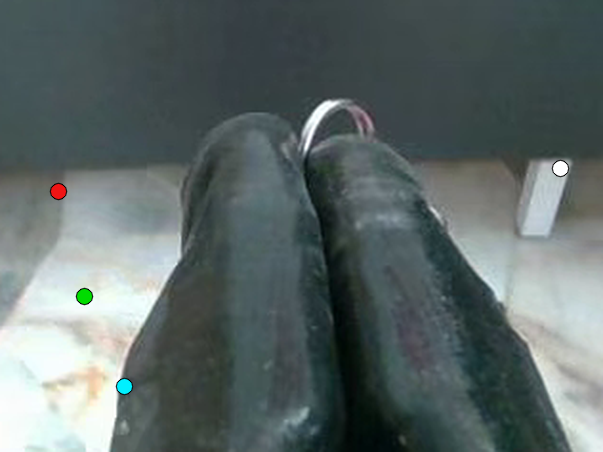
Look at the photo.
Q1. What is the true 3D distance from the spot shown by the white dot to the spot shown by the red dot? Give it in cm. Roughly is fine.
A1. Approximately 70 centimetres.

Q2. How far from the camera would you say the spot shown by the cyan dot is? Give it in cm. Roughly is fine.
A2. Approximately 6 centimetres.

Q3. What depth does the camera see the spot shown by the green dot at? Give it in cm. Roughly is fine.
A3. Approximately 100 centimetres.

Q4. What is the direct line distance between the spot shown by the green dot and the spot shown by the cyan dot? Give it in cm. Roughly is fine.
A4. Approximately 98 centimetres.

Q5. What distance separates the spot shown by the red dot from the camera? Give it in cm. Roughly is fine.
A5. Approximately 113 centimetres.

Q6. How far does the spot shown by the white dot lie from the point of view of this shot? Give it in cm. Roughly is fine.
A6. Approximately 96 centimetres.

